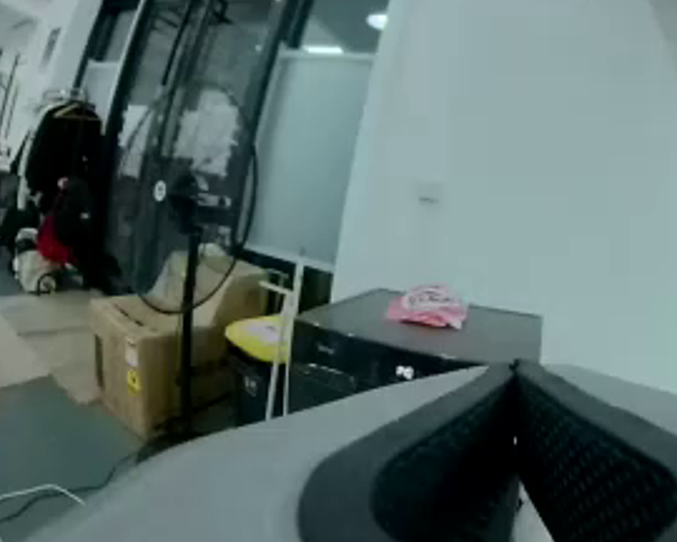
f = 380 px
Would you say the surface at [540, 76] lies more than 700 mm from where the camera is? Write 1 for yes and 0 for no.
1
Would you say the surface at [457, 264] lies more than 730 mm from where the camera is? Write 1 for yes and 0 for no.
1
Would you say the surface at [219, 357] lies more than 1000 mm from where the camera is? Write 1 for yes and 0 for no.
1
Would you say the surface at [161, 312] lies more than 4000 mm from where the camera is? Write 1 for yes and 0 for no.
0
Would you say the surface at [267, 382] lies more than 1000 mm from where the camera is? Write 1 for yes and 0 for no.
1
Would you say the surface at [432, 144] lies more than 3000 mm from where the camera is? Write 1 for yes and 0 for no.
0
